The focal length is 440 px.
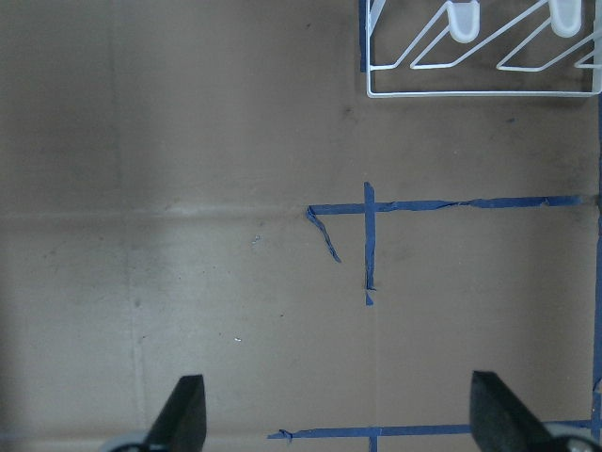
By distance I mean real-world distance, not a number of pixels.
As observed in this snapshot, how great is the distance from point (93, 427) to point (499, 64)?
1.846 feet

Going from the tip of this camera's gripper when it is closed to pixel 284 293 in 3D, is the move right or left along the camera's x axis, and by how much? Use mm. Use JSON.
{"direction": "left", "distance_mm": 31}

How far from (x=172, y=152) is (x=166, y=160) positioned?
0.034ft

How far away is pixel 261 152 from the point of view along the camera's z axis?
0.442 metres

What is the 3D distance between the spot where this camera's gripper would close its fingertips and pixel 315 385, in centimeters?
32.4

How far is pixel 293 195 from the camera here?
446 mm

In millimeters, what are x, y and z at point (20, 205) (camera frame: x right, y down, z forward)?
(-291, -21, 448)

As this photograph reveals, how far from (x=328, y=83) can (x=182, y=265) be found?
0.779 ft

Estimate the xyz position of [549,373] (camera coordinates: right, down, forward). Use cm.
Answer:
(26.1, 15.6, 46.2)

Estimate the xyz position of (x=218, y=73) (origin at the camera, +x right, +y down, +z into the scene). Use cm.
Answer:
(-8.4, -15.1, 43.6)

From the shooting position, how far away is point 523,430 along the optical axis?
0.363 feet

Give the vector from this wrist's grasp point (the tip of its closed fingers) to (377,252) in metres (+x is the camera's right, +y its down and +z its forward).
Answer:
(0.065, -0.030, 0.291)

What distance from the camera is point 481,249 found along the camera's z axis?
45.0cm

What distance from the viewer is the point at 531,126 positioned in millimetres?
439

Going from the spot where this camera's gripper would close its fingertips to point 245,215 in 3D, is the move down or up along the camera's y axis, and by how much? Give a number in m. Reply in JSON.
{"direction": "up", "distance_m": 0.069}

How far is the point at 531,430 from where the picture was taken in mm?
110

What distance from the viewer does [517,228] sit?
44.8 centimetres

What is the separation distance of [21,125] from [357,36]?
0.350 m

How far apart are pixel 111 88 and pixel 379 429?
17.71 inches

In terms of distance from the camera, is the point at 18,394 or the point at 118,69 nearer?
the point at 118,69

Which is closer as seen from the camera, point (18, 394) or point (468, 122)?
point (468, 122)

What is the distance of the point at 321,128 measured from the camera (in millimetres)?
440

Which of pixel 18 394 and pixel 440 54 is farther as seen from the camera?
pixel 18 394

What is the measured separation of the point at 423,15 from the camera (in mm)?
428

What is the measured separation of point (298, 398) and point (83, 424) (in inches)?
9.23
